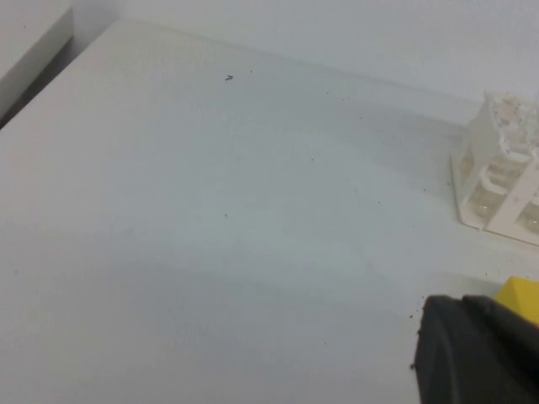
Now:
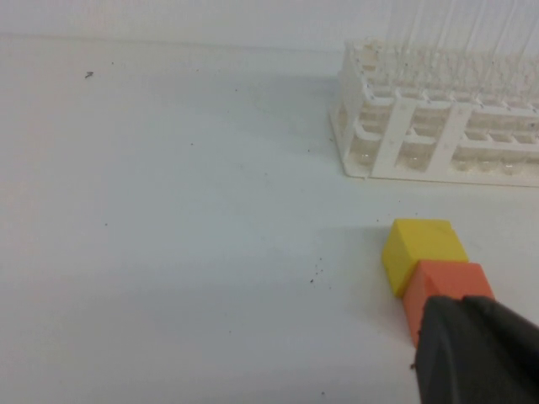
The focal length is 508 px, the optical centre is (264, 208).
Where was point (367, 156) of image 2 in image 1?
[485, 208]
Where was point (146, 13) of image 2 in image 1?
[291, 30]
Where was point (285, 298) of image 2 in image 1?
[382, 326]
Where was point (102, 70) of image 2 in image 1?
[241, 76]
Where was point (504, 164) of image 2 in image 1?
out of view
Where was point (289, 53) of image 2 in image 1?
[418, 92]
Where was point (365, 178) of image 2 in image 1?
[480, 229]
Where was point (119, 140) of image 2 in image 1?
[247, 143]
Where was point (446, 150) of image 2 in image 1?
out of view
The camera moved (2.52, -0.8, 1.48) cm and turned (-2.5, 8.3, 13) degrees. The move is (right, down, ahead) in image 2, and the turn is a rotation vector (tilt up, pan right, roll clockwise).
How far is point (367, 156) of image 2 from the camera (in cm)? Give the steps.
Match in image 1: (485, 208)
Lens distortion: small
With the camera's turn undone = (485, 208) rotated by (2.5, -8.3, -13) degrees = (395, 147)
Shift in x = 395 - 367 = 28 px
Pixels from centre = 395 - 264 = 131 px
Depth = (focal length * move right - pixels from centre * move ahead) / shift = (508 * 2.52 - 131 * 1.48) / 28 = (1280.16 - 193.88) / 28 = 1086.28 / 28 = 38.8 cm
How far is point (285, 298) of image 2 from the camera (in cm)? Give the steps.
Match in image 1: (382, 326)
Lens distortion: small
With the camera's turn undone = (382, 326) rotated by (2.5, -8.3, -13) degrees = (326, 280)
Shift in x = 326 - 285 = 41 px
Pixels from centre = 326 - 264 = 62 px
Depth = (focal length * move right - pixels from centre * move ahead) / shift = (508 * 2.52 - 62 * 1.48) / 41 = (1280.16 - 91.76) / 41 = 1188.4 / 41 = 29.0 cm
